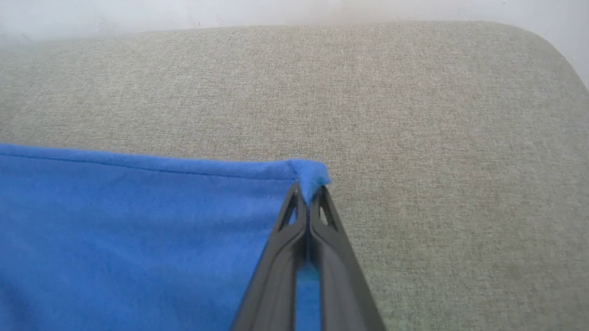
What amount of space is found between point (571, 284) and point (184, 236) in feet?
0.742

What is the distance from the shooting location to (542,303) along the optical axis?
13.7cm

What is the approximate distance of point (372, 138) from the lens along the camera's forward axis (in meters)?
0.193

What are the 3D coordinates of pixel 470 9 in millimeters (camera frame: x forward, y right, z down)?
(344, 245, -218)

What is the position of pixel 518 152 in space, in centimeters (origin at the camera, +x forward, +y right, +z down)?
(18.2, 16.3, -1.0)

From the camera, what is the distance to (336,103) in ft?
0.699

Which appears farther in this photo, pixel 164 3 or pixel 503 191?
pixel 164 3

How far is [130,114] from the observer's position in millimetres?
223

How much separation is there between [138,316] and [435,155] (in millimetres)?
206

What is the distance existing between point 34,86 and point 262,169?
269mm

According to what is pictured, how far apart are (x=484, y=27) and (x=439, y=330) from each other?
301 mm

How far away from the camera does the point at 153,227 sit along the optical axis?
162mm

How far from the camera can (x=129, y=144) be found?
0.206 metres

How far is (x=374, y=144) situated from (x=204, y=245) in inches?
5.13

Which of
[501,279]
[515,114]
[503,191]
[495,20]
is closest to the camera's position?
[501,279]

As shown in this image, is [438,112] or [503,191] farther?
[438,112]

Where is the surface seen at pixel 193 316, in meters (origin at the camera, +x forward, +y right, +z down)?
(0.143, -0.053, 0.078)

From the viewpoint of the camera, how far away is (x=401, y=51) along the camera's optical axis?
246 mm

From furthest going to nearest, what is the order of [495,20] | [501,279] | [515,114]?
[495,20] > [515,114] > [501,279]

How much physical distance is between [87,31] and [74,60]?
22.2 cm

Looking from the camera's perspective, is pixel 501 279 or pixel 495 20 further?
pixel 495 20

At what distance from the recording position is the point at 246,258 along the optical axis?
148 mm

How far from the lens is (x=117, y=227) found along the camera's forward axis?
0.165m
